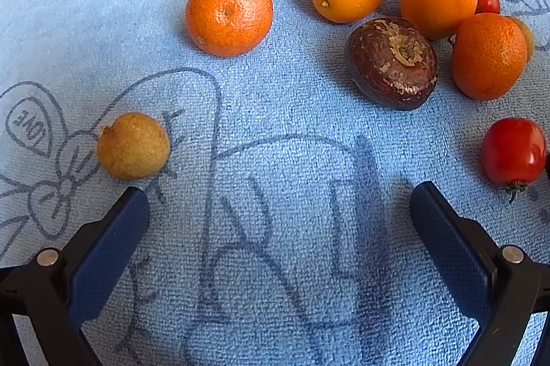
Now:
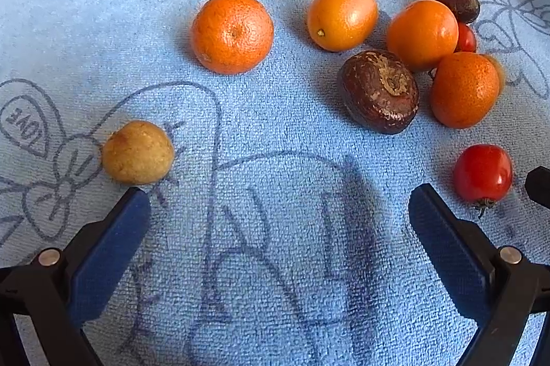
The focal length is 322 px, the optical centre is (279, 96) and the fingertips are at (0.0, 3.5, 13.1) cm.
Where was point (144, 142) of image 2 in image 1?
[134, 134]
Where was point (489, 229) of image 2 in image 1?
[521, 214]
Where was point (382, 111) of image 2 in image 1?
[394, 85]
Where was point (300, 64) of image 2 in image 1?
[306, 39]
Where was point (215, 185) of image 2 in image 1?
[213, 176]
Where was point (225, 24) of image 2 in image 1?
[217, 3]
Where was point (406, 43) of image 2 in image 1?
[420, 7]
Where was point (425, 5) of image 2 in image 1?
out of view
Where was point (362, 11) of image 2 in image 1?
out of view
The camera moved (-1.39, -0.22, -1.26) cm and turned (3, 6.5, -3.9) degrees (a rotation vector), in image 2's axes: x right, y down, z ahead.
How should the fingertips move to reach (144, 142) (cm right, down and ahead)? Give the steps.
In image 1: (134, 134)
Lens distortion: significant, but it mostly cancels in the depth
Without the rotation = (134, 134) rotated by (-3, -6.5, 3.9) degrees = (83, 142)
Parallax in x = 83 − 144 = -61 px
Pixels from centre = 83 − 279 = -196 px
Depth = (focal length × move right − pixels from centre × move ahead) ÷ parallax = (322 × (-1.39) − (-196) × (-1.26)) ÷ (-61) = (-447.58 − 246.96) ÷ (-61) = -694.54 ÷ (-61) = 11.4 cm
Right of the camera ≈ -5.1 cm
Down from the camera ≈ 1.7 cm
Offset = (right, down, depth) − fingertips = (-5.1, 1.7, 11.4) − (0.0, 3.5, 13.1) = (-5.1, -1.8, -1.7) cm
Between the fingers? no
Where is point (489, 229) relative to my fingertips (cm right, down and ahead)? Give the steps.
In image 1: (521, 214)
Lens distortion: too large to triangulate
Depth by eye ≈ 11.5 cm
Right of the camera ≈ 9.7 cm
Down from the camera ≈ 6.1 cm
Offset = (right, down, depth) − fingertips = (9.7, 6.1, 11.5) − (0.0, 3.5, 13.1) = (9.7, 2.6, -1.6) cm
Between the fingers? no
